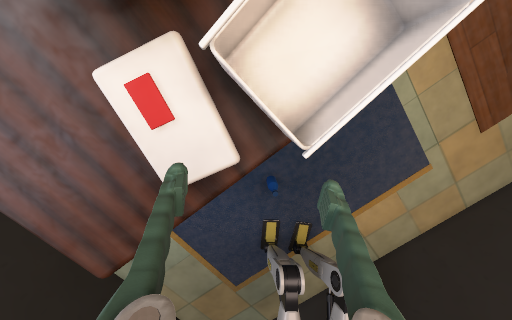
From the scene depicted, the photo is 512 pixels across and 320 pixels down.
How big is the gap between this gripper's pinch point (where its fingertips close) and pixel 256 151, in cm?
10.4

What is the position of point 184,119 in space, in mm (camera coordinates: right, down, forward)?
(-93, -53, 236)

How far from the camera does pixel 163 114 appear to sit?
0.230m

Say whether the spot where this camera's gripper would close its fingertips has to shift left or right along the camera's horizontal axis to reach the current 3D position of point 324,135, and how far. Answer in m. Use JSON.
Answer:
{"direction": "right", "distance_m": 0.071}

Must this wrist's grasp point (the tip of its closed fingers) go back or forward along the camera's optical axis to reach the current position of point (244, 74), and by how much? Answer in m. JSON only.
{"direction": "forward", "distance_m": 0.061}

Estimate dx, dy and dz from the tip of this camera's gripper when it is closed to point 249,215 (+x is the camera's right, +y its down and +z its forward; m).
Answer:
(-0.039, 0.313, 0.930)

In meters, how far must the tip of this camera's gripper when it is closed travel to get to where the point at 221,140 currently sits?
0.099

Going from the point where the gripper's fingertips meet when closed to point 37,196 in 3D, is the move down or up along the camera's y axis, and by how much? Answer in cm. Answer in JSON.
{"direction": "down", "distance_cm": 3.1}

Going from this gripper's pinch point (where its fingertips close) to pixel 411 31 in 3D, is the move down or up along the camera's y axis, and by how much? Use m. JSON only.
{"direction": "up", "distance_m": 0.171}

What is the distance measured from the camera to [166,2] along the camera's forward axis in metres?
0.212

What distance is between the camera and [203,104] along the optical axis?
0.759 ft

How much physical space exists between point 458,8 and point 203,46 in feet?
0.758

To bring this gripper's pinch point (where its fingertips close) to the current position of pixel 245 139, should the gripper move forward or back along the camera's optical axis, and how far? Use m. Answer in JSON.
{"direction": "forward", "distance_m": 0.091}

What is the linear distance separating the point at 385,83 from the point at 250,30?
161 mm

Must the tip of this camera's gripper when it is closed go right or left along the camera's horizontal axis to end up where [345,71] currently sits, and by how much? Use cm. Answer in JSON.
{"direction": "right", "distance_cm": 11.9}

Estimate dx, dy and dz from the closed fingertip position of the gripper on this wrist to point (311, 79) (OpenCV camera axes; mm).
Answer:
(75, -132, 67)

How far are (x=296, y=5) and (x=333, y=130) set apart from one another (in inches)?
6.31

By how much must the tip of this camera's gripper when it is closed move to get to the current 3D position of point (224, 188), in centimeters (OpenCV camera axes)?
(-5.0, 2.1, 11.5)

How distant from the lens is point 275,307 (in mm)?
1376

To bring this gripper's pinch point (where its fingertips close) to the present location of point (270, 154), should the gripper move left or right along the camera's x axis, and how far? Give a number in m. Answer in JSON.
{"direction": "right", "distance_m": 0.023}
